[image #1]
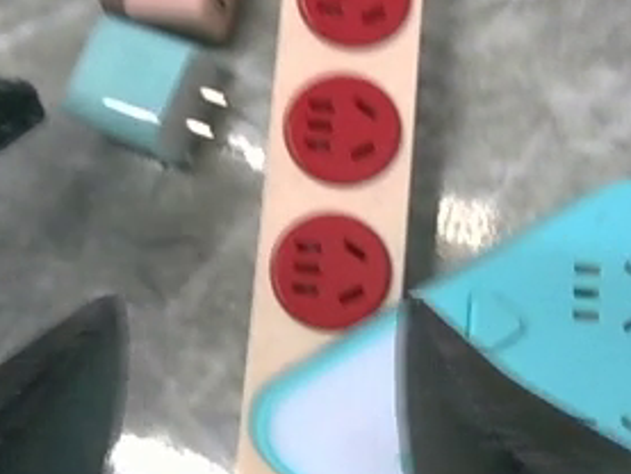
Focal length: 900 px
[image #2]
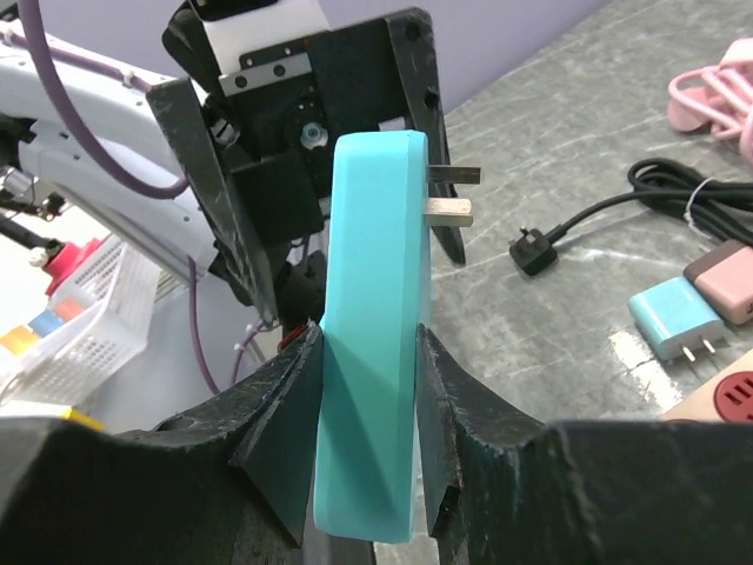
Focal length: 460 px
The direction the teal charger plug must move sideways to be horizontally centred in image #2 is left.
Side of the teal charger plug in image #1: left.
